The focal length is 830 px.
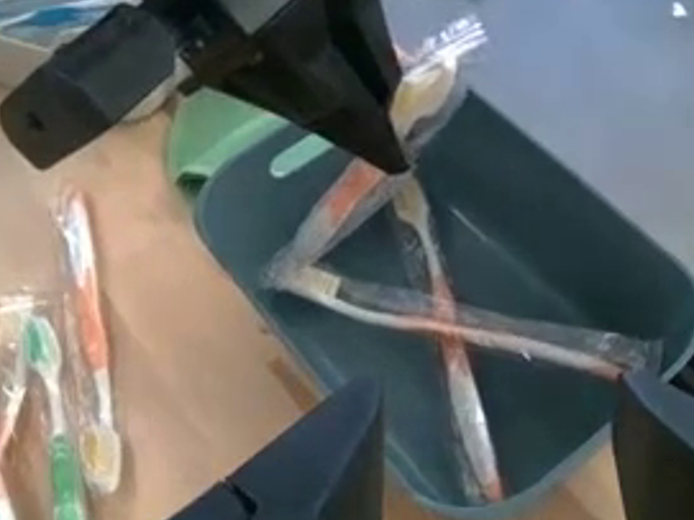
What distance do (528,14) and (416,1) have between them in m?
0.246

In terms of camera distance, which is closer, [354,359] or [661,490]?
[661,490]

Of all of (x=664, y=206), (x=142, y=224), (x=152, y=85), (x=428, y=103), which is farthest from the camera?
(x=664, y=206)

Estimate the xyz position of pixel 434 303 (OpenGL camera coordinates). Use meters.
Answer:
(0.043, -0.021, -0.397)

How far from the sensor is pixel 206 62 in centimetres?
25.8

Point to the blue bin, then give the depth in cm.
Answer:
(585, 270), 37.7 cm

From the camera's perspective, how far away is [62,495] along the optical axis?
380 mm

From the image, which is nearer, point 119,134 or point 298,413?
point 298,413

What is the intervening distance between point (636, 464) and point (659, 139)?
1527mm

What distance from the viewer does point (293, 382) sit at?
409 mm

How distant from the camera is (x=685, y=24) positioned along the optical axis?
64.56 inches

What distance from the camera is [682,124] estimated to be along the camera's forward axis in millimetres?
1505

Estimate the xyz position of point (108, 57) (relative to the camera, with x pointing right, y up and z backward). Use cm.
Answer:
(-5.9, 5.1, -21.5)

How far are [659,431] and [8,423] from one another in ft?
1.255

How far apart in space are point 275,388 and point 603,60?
140.6cm

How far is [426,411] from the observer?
38.3 centimetres

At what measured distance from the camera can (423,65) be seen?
0.284 m

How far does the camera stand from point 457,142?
0.415 m
